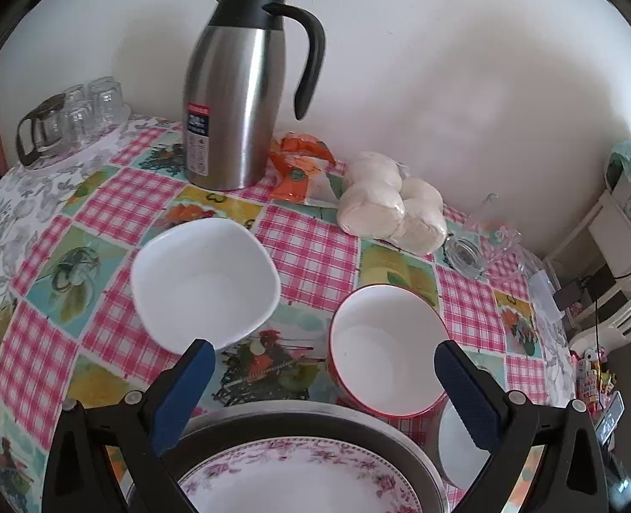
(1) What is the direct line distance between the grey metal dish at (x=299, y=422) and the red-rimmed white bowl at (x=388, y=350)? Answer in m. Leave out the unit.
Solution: 0.125
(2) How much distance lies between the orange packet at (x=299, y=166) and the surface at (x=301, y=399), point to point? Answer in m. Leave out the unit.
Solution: 0.267
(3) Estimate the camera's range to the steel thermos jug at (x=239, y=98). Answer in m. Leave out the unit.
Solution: 0.240
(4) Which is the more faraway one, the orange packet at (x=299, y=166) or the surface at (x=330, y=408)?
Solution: orange packet at (x=299, y=166)
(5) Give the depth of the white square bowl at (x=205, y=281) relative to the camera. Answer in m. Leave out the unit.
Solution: 0.238
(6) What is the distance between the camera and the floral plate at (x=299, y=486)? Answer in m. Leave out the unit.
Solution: 0.127
